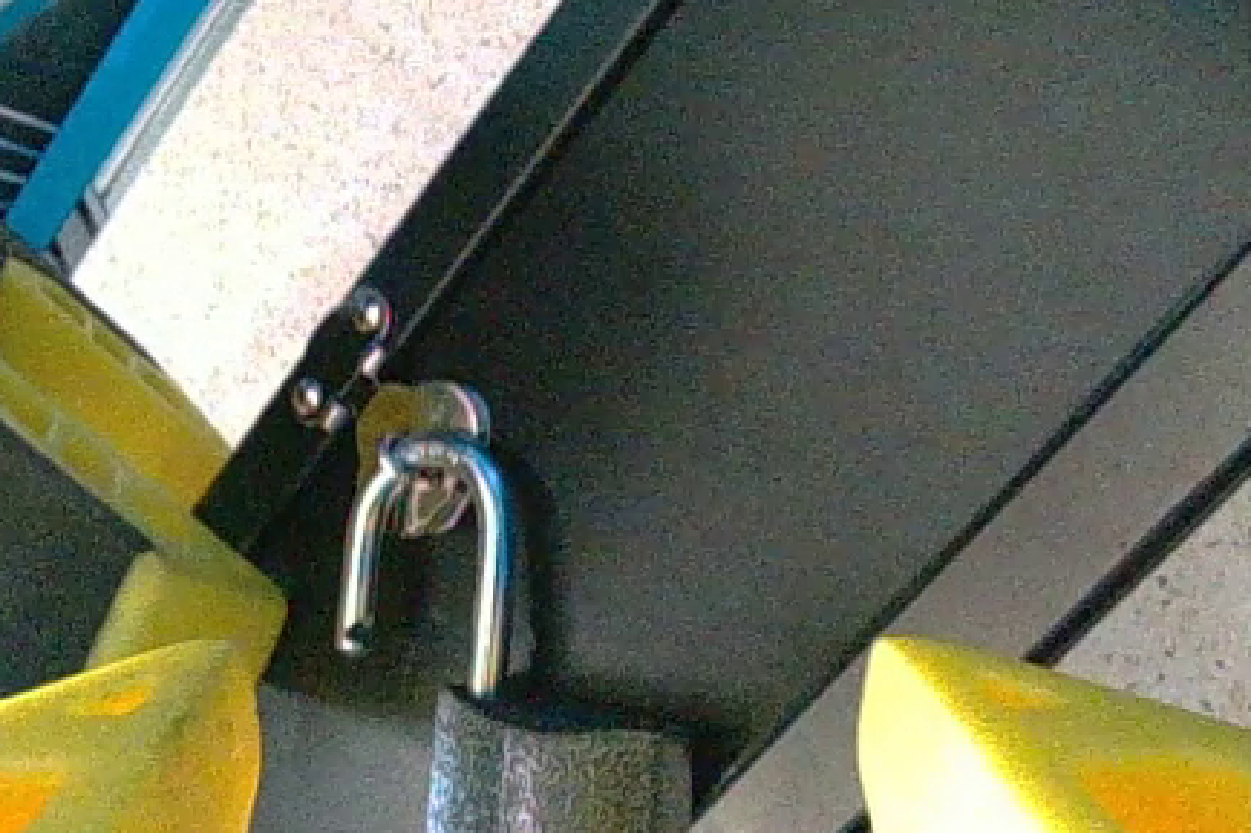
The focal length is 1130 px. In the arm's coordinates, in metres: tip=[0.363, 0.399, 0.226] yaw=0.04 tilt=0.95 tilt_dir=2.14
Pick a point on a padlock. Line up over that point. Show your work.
Padlock: pixel (557, 811)
Spot straight below the gripper: (751, 683)
Gap right in the picture ≈ -0.018 m
Gap up in the picture ≈ -0.012 m
Picture right, in the arm's axes = (cos(yaw), sin(yaw)) = (cos(0.04), sin(0.04)) = (0.999, 0.040)
Picture up, in the arm's axes = (-sin(yaw), cos(yaw)) = (-0.040, 0.999)
Move = gap right × picture right + gap up × picture up = -0.018 × (0.999, 0.040) + (-0.012) × (-0.040, 0.999) = (-0.018, -0.013) m
Target = tip + move = (0.363, 0.399) + (-0.018, -0.013) = (0.345, 0.386) m
Length of the move = √((-0.018)² + (-0.013)²) = 0.022 m
Lined up before the move (within 0.02 m)? 0.022 ≥ 0.02, so no
